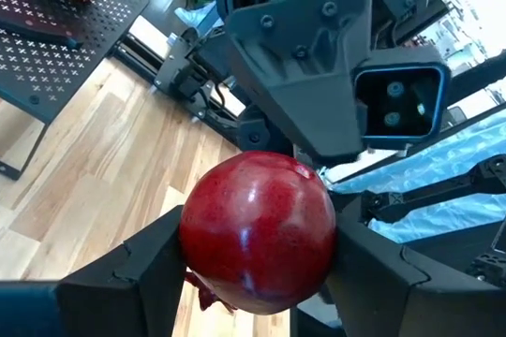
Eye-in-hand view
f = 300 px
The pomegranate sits 3.2 cm from the gripper's fingertips.
